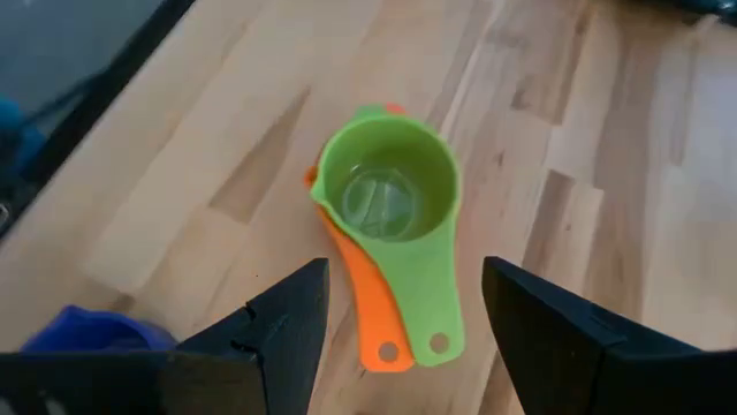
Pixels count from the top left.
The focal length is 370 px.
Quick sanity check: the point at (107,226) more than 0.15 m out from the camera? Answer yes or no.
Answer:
yes
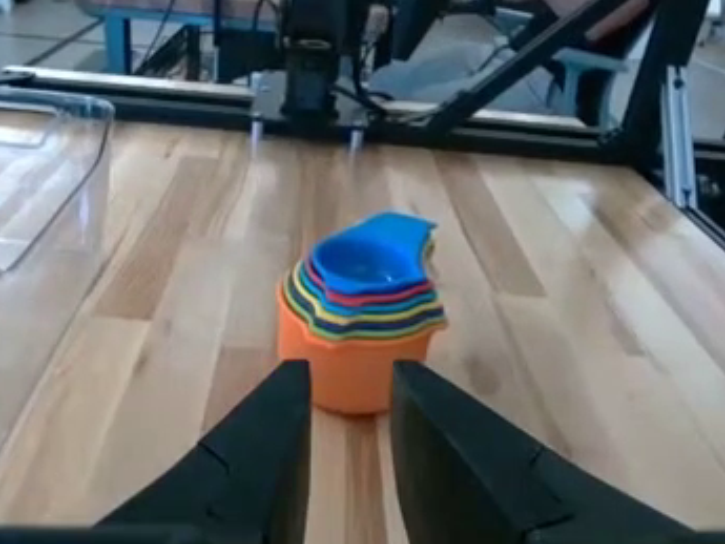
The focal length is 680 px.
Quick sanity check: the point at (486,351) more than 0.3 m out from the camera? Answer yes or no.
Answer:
yes
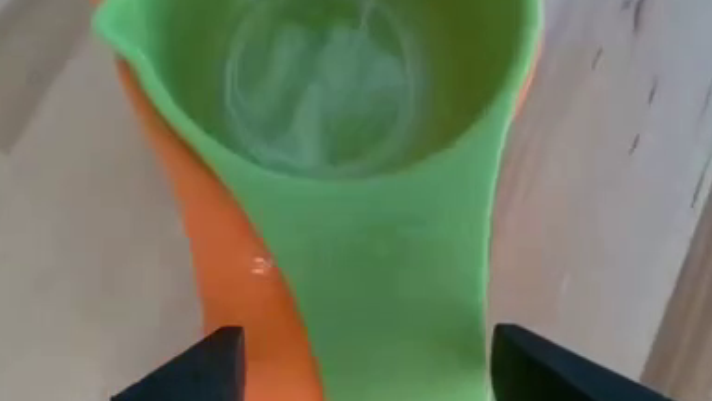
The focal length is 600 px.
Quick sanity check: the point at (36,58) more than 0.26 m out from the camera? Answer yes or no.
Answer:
no
